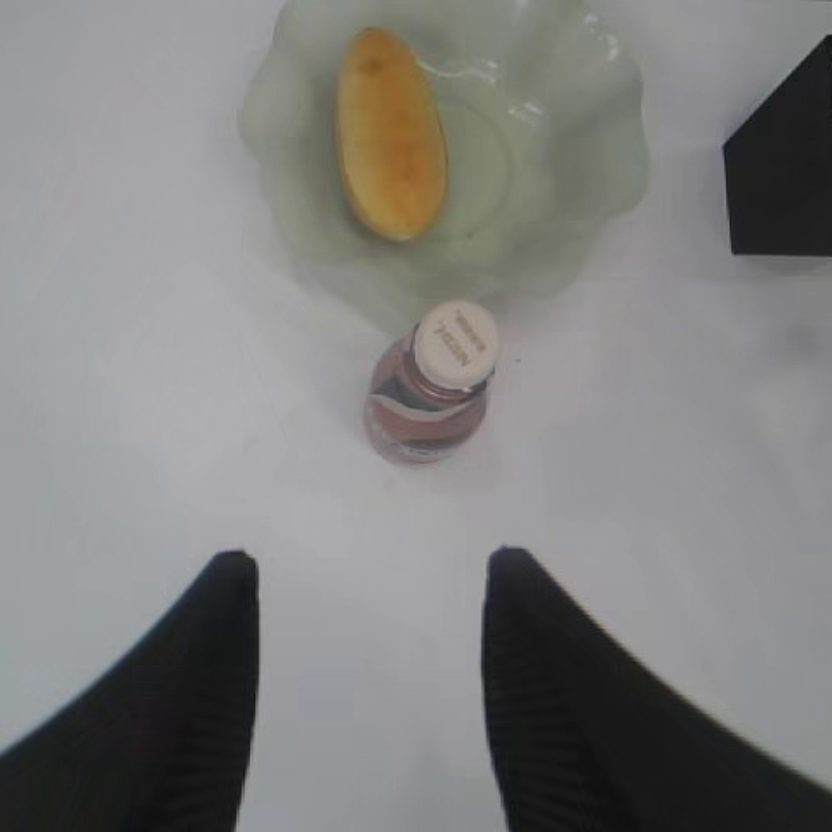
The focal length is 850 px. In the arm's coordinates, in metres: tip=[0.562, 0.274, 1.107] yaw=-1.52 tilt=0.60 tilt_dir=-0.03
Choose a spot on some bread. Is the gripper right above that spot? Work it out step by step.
Bread: pixel (386, 115)
Where the gripper would land: (324, 590)
Gap right in the image ≈ 0.026 m
Gap up in the image ≈ 0.241 m
Image right, in the arm's axes = (cos(yaw), sin(yaw)) = (cos(-1.52), sin(-1.52)) = (0.051, -0.999)
Image up, in the arm's axes = (-sin(yaw), cos(yaw)) = (0.999, 0.051)
Move = gap right × image right + gap up × image up = 0.026 × (0.051, -0.999) + 0.241 × (0.999, 0.051) = (0.242, -0.014) m
New position = tip + move = (0.562, 0.274) + (0.242, -0.014) = (0.804, 0.260) m
Distance to move = √(0.242² + (-0.014)²) = 0.242 m
Lined up (within 0.02 m)? 0.242 ≥ 0.02, so no
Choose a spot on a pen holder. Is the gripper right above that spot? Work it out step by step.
Pen holder: pixel (815, 176)
Where the gripper would land: (324, 590)
Gap right in the image ≈ 0.236 m
Gap up in the image ≈ 0.201 m
Image right, in the arm's axes = (cos(yaw), sin(yaw)) = (cos(-1.52), sin(-1.52)) = (0.051, -0.999)
Image up, in the arm's axes = (-sin(yaw), cos(yaw)) = (0.999, 0.051)
Move = gap right × image right + gap up × image up = 0.236 × (0.051, -0.999) + 0.201 × (0.999, 0.051) = (0.213, -0.226) m
New position = tip + move = (0.562, 0.274) + (0.213, -0.226) = (0.775, 0.048) m
Distance to move = √(0.213² + (-0.226)²) = 0.311 m
Lined up (within 0.02 m)? 0.311 ≥ 0.02, so no
